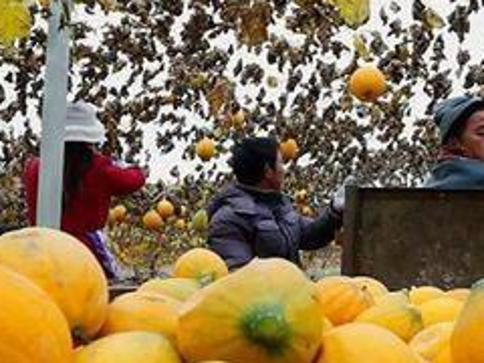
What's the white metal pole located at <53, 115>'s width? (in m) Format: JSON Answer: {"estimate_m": 0.067}
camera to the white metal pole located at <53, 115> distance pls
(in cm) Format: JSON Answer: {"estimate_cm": 338.8}
